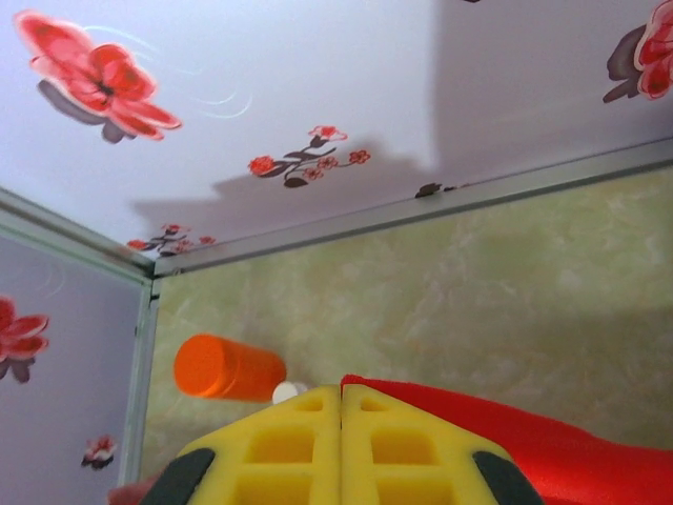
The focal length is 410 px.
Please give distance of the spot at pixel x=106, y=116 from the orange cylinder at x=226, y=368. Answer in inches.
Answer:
It comes to 8.8 in.
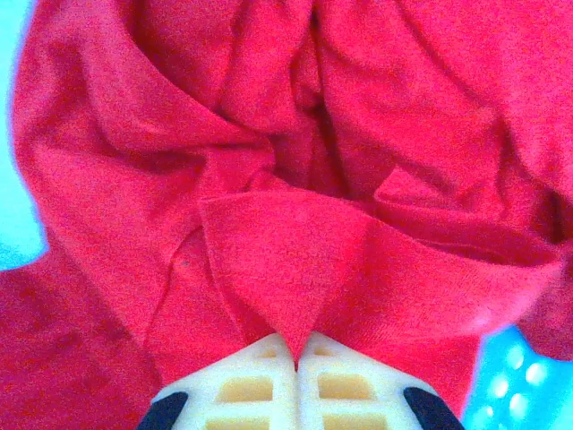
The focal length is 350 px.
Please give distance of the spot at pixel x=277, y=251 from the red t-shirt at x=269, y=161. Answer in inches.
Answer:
It comes to 1.3 in.
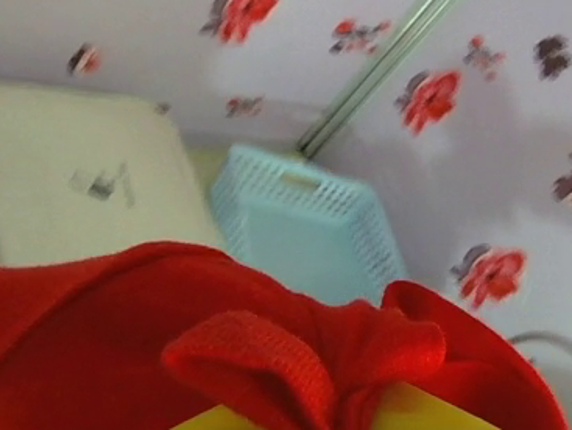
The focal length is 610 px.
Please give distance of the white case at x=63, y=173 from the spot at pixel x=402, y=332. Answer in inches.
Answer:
It comes to 22.2 in.
